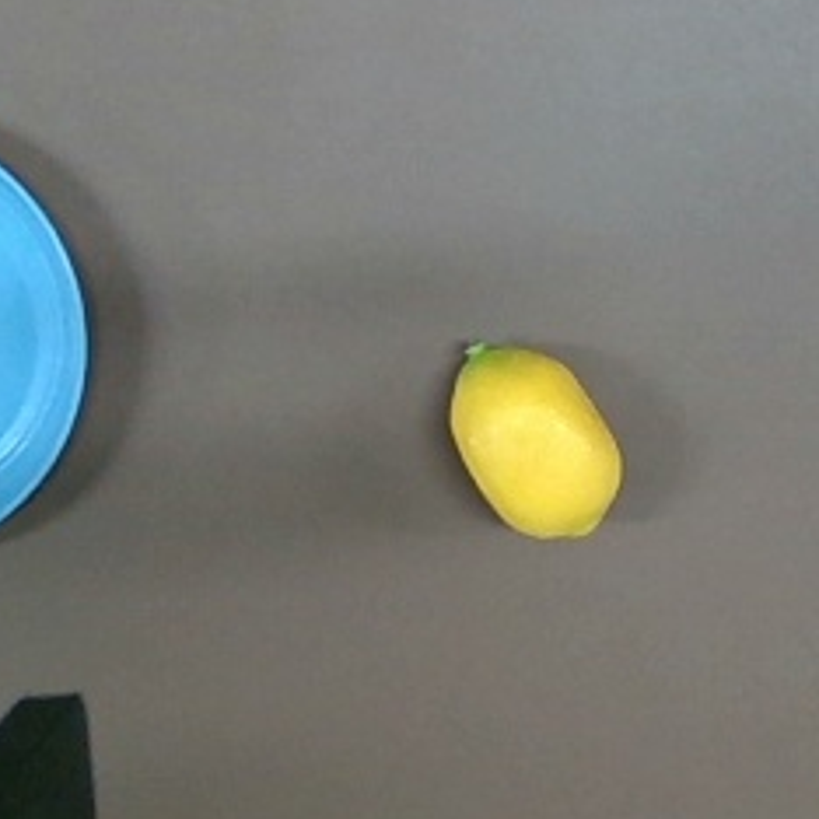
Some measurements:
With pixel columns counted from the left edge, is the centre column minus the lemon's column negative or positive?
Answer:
negative
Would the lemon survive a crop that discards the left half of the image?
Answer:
yes
